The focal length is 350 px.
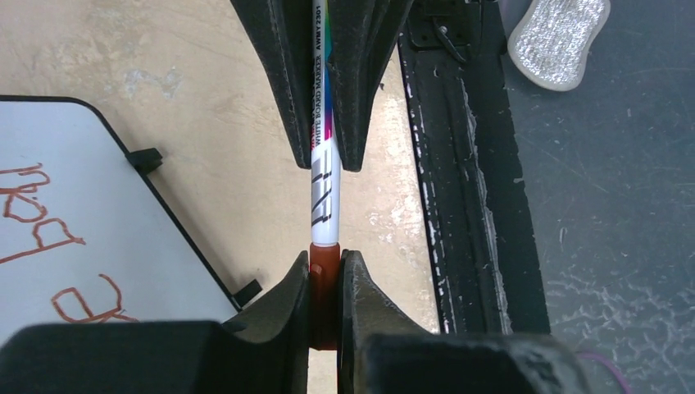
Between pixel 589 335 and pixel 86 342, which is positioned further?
pixel 589 335

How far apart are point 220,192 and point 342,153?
10.43 inches

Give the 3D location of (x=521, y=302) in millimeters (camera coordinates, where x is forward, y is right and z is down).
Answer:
(358, 173, 104)

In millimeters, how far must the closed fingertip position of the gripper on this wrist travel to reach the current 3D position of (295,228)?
211

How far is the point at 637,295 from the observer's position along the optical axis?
0.37 metres

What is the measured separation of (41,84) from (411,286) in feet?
1.38

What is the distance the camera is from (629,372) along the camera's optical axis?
36.0 cm

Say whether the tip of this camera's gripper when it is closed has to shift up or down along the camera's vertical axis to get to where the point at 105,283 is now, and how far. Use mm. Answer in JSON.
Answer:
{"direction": "down", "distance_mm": 33}

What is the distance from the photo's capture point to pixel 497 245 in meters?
0.36

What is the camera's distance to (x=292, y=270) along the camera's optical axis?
0.12 metres

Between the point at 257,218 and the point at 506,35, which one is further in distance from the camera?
the point at 506,35

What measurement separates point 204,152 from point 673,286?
51.9 centimetres

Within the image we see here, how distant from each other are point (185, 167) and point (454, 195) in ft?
0.91

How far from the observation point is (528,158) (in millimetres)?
382

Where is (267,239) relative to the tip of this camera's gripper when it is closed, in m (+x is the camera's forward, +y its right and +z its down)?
(0.200, -0.076, 0.013)

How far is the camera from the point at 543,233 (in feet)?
1.22

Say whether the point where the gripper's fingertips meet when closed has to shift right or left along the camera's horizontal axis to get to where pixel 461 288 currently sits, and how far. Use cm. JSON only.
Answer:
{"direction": "right", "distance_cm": 11.9}

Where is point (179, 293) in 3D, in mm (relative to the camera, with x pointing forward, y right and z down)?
(279, -138, 74)

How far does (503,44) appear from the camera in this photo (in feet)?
1.31

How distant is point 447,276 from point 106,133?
0.35m

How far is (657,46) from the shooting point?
419 millimetres

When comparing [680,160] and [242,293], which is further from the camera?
[680,160]

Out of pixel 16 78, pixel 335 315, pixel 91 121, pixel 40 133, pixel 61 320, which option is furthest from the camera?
pixel 16 78

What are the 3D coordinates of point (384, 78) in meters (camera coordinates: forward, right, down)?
(0.385, 0.035, -0.133)

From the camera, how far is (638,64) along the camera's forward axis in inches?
16.26

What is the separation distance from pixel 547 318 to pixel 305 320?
0.35 meters

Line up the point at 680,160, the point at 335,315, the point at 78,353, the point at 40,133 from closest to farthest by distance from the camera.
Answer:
the point at 78,353, the point at 335,315, the point at 40,133, the point at 680,160
